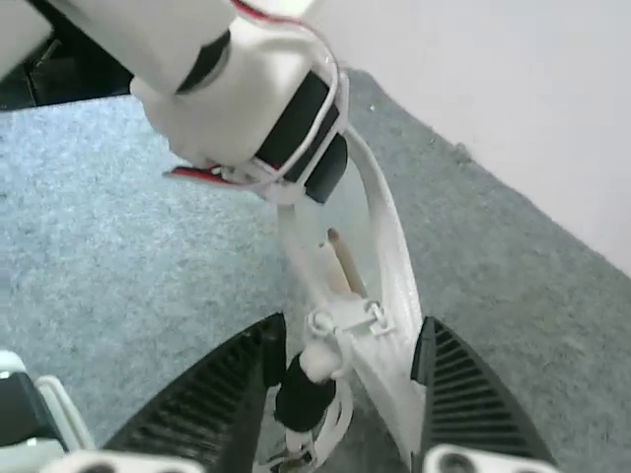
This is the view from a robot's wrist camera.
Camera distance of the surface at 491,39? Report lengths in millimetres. The depth is 566 millimetres.
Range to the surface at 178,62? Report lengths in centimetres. 11.8 centimetres from the camera.
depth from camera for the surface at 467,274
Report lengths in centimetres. Its depth is about 46.4 centimetres.
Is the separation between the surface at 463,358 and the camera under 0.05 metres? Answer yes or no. No.
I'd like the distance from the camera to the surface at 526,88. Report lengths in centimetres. Depth: 54.7 centimetres.
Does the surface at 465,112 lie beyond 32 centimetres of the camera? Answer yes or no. Yes.
